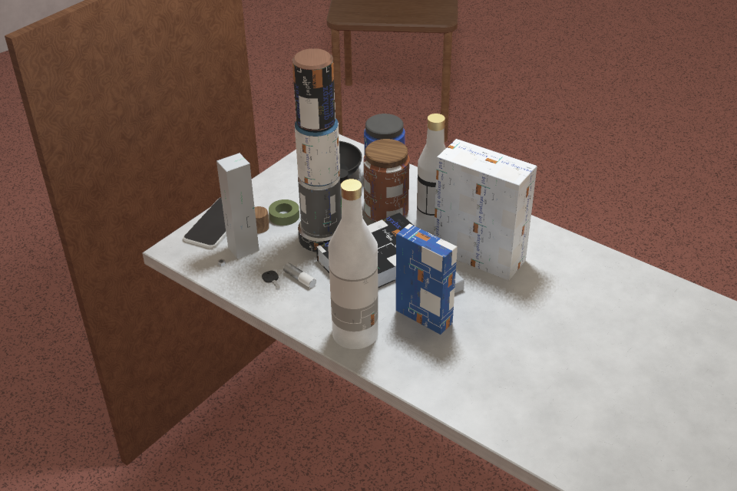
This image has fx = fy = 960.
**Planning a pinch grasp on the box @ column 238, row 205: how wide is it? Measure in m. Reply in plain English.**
The true width of the box @ column 238, row 205 is 0.05 metres.

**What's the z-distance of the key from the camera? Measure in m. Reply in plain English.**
From the lens, the key is about 1.70 metres away.

